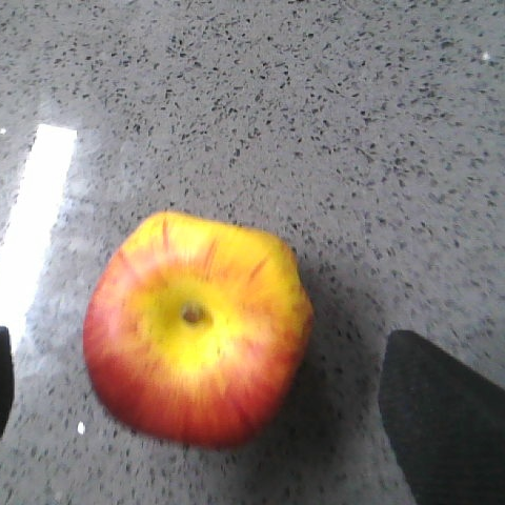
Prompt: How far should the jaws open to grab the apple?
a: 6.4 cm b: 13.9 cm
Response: a

